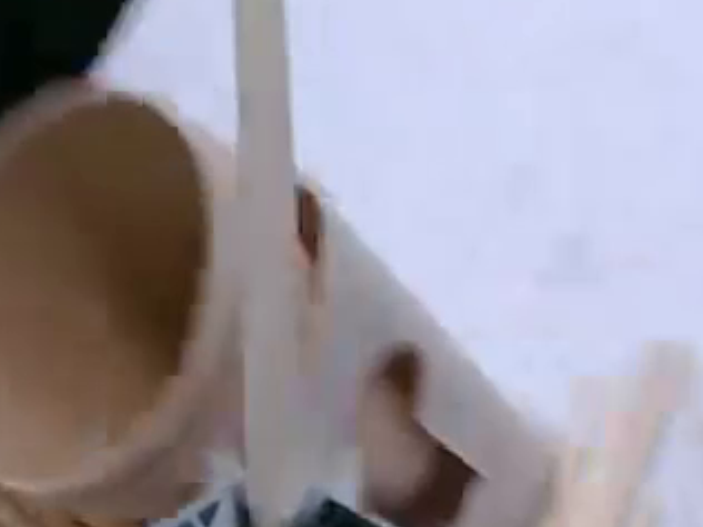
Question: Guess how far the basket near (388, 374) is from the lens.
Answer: 217 millimetres.

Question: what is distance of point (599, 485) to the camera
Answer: The camera is 313 millimetres from point (599, 485).

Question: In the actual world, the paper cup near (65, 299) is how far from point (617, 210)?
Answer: 206 millimetres

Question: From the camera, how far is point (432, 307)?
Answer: The depth is 370 millimetres.

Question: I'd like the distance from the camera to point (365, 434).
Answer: Depth: 218 millimetres.

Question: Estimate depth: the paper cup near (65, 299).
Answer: Depth: 214 millimetres.

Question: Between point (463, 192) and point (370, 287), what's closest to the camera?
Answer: Point (370, 287) is nearer.

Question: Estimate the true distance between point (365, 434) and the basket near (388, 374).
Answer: ~14 millimetres

